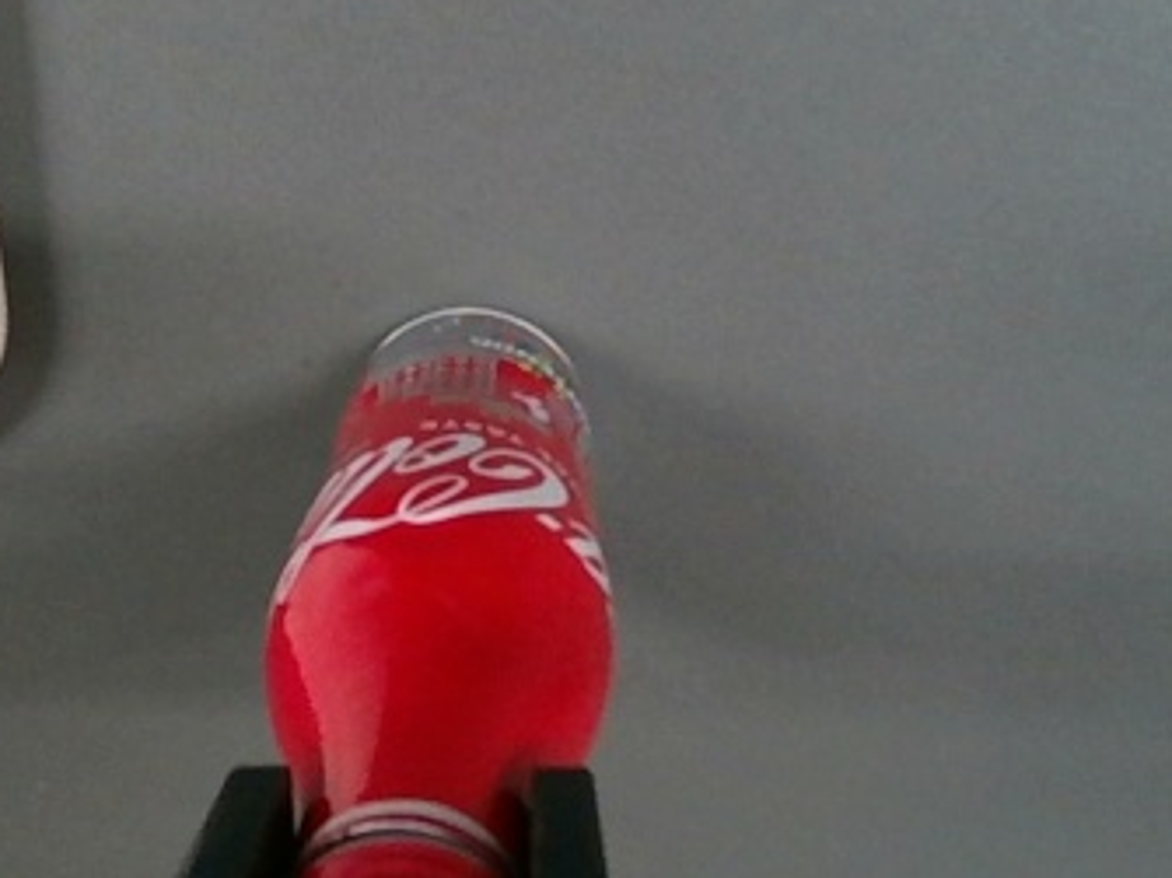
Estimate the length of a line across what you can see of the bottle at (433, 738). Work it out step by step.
Actual size ≈ 3.9 cm
Edges: (278, 738), (592, 738)
Size in pixels = 592 − 278 = 314 px
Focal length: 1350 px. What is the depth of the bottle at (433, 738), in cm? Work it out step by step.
Distance from the camera = focal length × actual size / size in pixels = 1350 × 3.9 / 314 = 16.8 cm
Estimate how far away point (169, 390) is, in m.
0.292
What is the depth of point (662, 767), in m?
0.318
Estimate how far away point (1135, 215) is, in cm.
27.8
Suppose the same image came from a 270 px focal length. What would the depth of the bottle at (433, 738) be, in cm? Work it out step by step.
Distance from the camera = focal length × actual size / size in pixels = 270 × 3.9 / 314 = 3.4 cm
